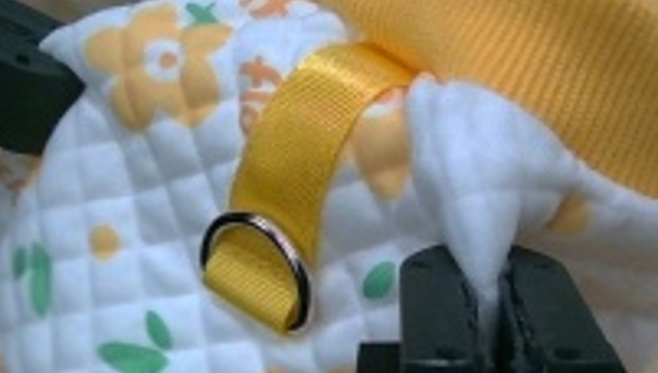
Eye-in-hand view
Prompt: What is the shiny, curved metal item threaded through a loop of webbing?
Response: A metal D-ring

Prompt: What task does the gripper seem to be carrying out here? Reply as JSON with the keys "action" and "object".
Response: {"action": "gripping", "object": "quilted fabric"}

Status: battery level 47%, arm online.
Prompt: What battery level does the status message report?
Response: The reported battery level is 47%.

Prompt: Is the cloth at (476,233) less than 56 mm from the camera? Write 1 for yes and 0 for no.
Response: 0

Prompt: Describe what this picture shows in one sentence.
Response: A close-up shows dark gripper fingers pinching a white quilted fabric with a floral print, with a yellow strap holding a metal ring lying across it.

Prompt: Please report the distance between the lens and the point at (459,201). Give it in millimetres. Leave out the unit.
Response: 94

